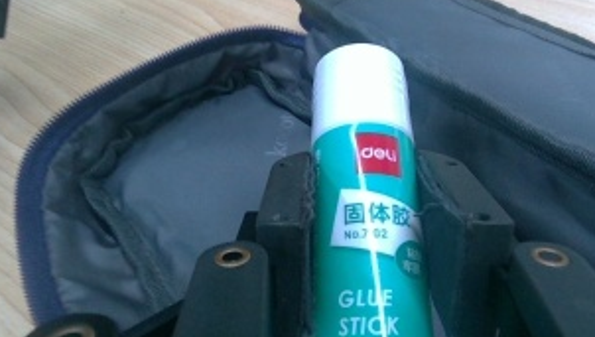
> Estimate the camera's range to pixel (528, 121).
0.130 m
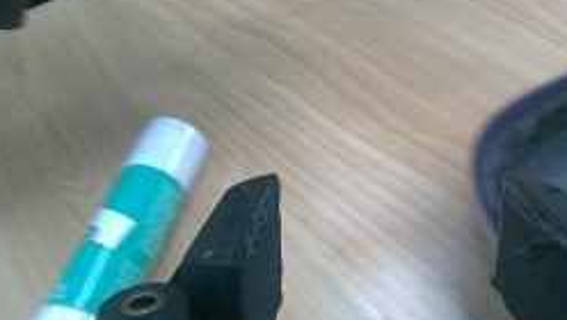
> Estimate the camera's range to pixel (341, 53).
0.256 m
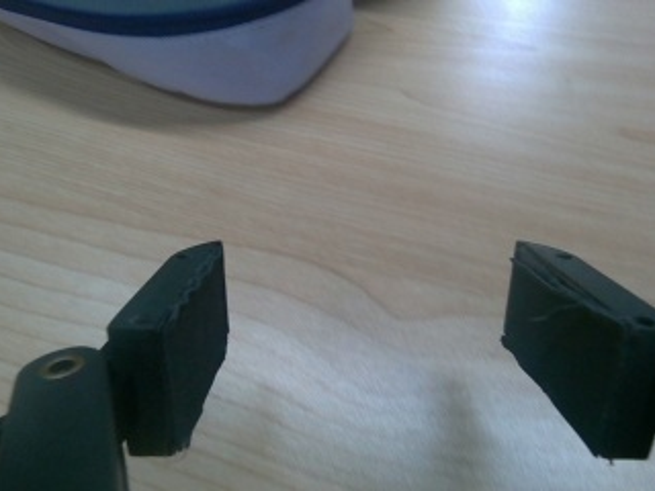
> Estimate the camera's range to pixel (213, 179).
0.175 m
